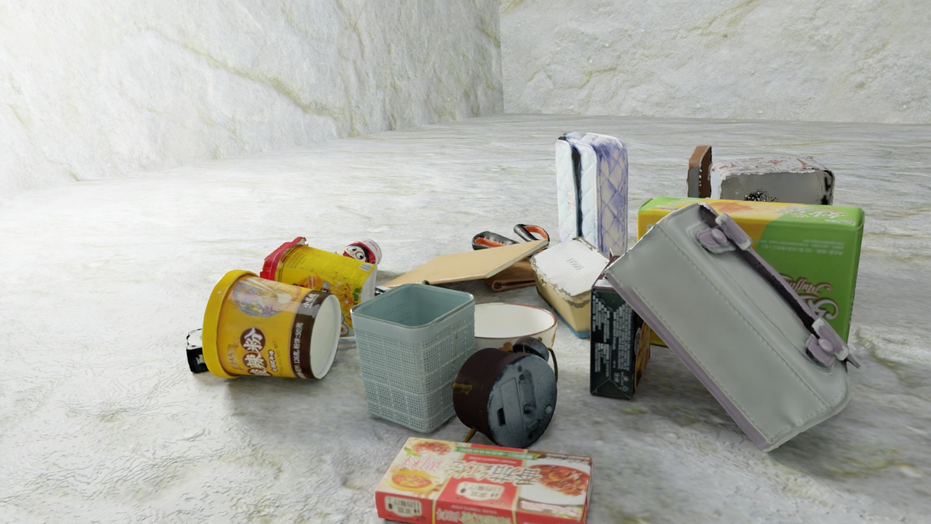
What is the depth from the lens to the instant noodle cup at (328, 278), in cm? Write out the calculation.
Edges: (263, 263), (353, 331)
Real span across the line of sight ≈ 14.2 cm
Apparent span = √((353 − 263)² + (331 − 263)²) = 113 px
Focal length ≈ 670 px
Depth = focal length × real span ÷ apparent span = 670 × 14.2 ÷ 113 = 84.2 cm
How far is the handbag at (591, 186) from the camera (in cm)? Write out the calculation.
Edges: (604, 134), (604, 254)
Real span across the line of sight ≈ 18.4 cm
Apparent span = 254 − 134 = 120 px
Depth = focal length × real span ÷ apparent span = 670 × 18.4 ÷ 120 = 102.7 cm
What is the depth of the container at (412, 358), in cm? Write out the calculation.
Edges: (414, 283), (415, 431)
Real span across the line of sight ≈ 14.0 cm
Apparent span = √((415 − 414)² + (431 − 283)²) = 148 px
Depth = focal length × real span ÷ apparent span = 670 × 14.0 ÷ 148 = 63.4 cm
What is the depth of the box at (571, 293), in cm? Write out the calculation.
Edges: (579, 237), (579, 337)
Real span across the line of sight ≈ 12.5 cm
Apparent span = 337 − 237 = 100 px
Depth = focal length × real span ÷ apparent span = 670 × 12.5 ÷ 100 = 83.8 cm
